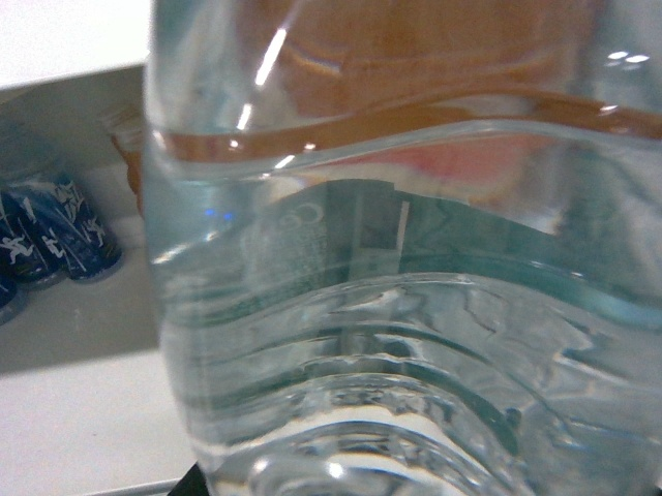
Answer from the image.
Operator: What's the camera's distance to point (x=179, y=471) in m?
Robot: approx. 0.300 m
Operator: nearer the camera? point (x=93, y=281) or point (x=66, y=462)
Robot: point (x=66, y=462)
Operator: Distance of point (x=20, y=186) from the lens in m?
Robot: approx. 0.425 m
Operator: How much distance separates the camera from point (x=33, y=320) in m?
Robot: approx. 0.467 m
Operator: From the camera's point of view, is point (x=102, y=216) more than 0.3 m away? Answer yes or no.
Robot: yes
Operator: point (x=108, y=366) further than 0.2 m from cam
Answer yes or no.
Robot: yes
